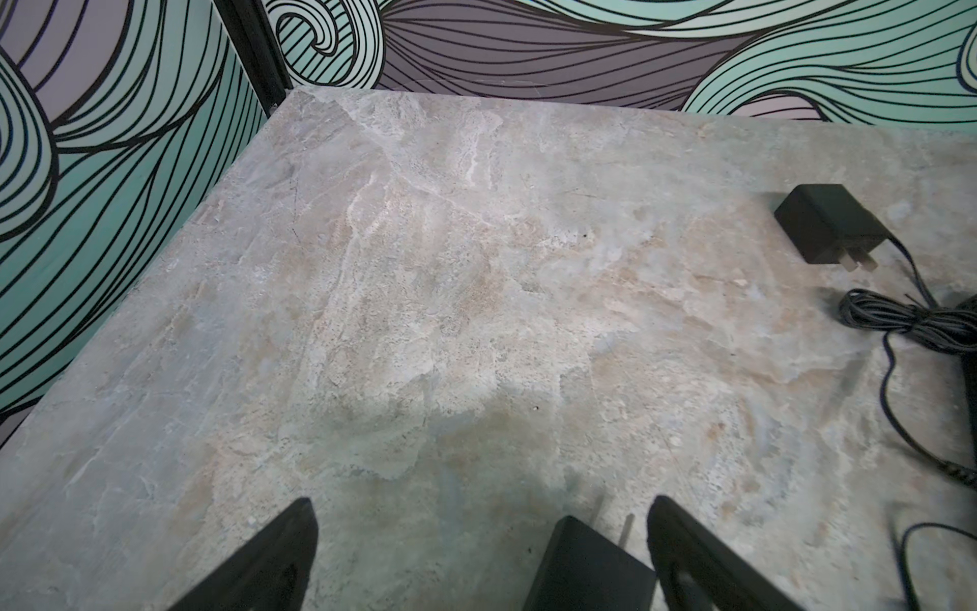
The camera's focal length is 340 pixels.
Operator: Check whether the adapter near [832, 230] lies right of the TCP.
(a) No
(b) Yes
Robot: b
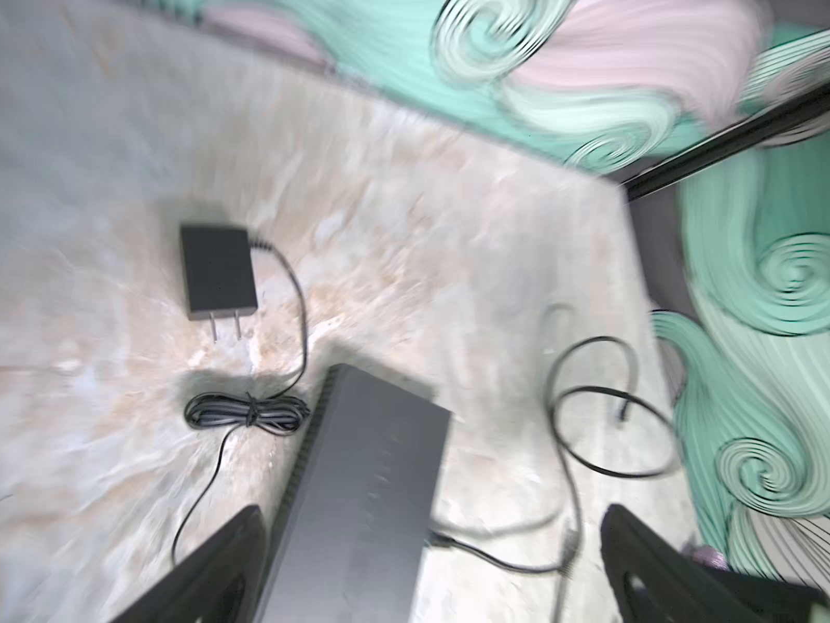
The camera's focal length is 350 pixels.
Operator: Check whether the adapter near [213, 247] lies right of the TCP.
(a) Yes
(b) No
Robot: b
